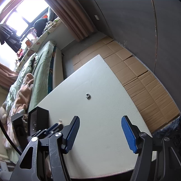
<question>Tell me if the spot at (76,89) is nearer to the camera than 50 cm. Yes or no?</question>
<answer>yes</answer>
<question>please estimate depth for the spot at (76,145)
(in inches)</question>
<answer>7.9 in</answer>
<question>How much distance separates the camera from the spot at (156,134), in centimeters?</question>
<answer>37.7 cm</answer>
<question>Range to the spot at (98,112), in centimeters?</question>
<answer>20.9 cm</answer>
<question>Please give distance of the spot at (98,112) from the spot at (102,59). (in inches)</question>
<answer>7.0 in</answer>
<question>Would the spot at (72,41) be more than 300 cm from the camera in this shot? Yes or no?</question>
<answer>no</answer>
